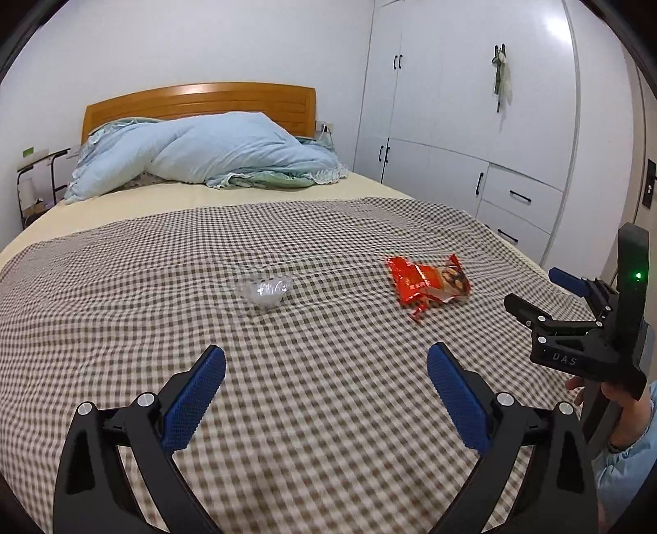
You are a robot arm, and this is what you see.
**Question:** Find the distance between the spot at (250,347) and the camera. (in centimetres) Tell me briefly.
**Answer:** The spot at (250,347) has a depth from the camera of 25.8 centimetres.

**Question:** Estimate depth: the spot at (242,166). (in centimetres) Tell me briefly.
**Answer:** Relative to the camera, the spot at (242,166) sits at a depth of 84.5 centimetres.

**Question:** How far apart, point to point, are the spot at (379,468) and the spot at (242,192)? (in centimetres) Tell me briefly.
**Answer:** The spot at (379,468) and the spot at (242,192) are 87.8 centimetres apart.

**Question:** whether the spot at (185,343) is farther from the viewer than the spot at (242,192)
(yes/no)
**Answer:** No

